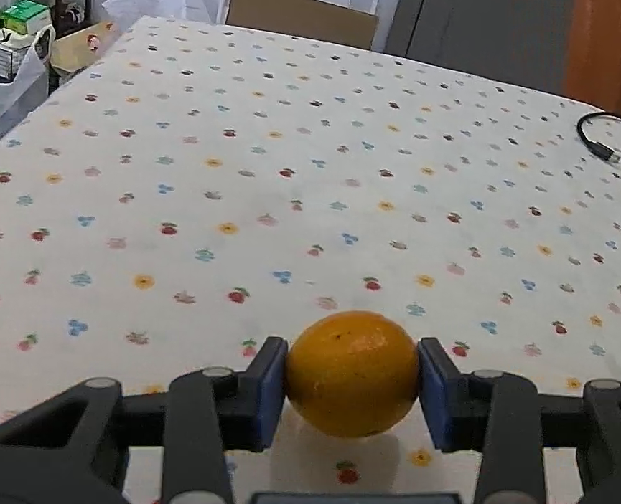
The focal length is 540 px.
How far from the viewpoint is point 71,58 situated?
4.419ft

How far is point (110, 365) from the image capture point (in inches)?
6.46

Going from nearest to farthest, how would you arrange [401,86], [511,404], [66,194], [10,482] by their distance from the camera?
[10,482] < [511,404] < [66,194] < [401,86]

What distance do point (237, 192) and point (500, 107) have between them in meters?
0.241

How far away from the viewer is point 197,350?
0.176 m

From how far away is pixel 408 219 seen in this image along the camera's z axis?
0.830ft

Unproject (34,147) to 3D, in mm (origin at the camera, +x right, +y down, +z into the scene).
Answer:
(-138, -50, 237)

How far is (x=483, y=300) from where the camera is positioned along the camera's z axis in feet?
0.721

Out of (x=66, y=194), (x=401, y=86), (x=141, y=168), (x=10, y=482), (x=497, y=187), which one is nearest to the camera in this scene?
(x=10, y=482)

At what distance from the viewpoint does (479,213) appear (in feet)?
0.876

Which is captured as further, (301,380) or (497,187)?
(497,187)

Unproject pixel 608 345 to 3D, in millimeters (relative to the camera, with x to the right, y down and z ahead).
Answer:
(132, 44, 211)

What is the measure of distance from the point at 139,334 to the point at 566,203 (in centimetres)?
24.7

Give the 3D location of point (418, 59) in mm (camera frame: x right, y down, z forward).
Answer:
(324, -587, 1528)

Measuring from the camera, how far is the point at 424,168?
289 mm

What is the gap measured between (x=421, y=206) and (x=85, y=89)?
204 mm

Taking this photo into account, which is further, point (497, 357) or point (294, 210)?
point (294, 210)

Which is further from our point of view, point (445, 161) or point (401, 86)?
point (401, 86)

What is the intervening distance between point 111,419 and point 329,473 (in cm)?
8.6

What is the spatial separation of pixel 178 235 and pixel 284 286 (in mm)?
49

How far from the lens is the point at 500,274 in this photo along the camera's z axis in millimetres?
235

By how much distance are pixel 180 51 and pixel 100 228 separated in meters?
0.190

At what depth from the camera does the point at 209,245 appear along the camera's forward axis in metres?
0.214
